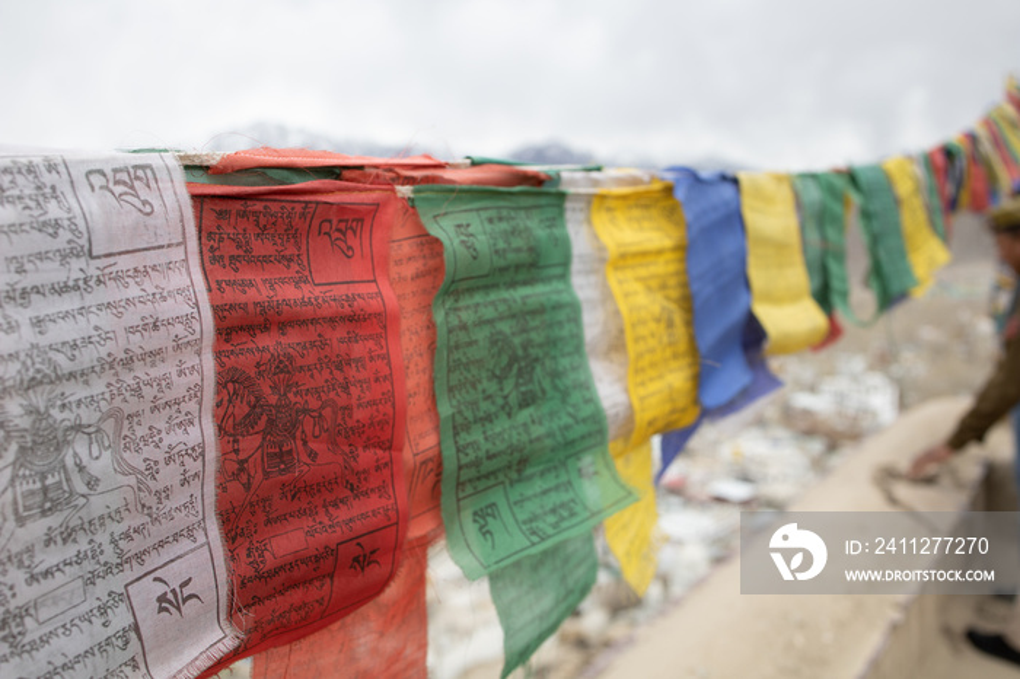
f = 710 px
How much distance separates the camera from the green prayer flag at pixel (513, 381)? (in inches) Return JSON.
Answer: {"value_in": 18.2}
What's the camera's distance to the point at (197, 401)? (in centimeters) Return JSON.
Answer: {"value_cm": 31.3}
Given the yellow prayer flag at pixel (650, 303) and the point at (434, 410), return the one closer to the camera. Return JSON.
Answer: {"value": "point at (434, 410)"}
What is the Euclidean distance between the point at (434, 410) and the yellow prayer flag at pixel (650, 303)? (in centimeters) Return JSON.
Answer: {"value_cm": 22.4}
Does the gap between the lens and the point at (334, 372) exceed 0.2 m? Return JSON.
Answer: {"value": true}
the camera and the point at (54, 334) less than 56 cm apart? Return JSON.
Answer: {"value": true}
